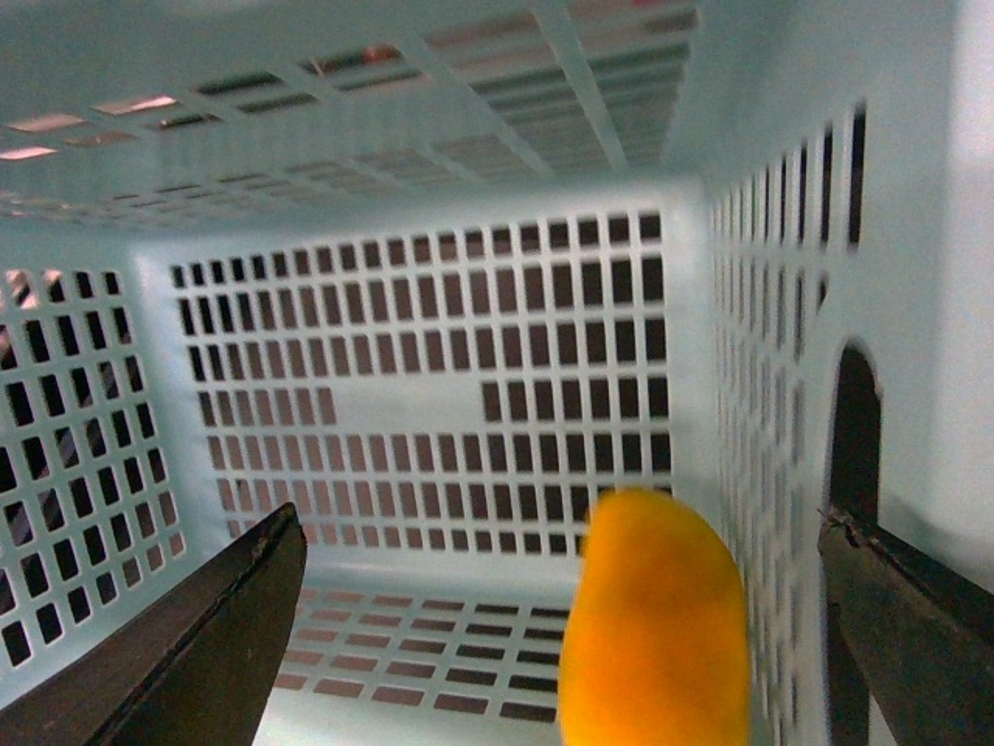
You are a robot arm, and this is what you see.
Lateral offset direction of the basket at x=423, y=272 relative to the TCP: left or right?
left

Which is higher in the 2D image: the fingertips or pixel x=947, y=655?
the fingertips

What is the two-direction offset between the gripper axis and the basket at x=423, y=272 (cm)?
4.6 left, then 3.8 down

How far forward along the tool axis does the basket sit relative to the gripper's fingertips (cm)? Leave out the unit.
21.7

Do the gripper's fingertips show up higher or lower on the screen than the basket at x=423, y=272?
lower

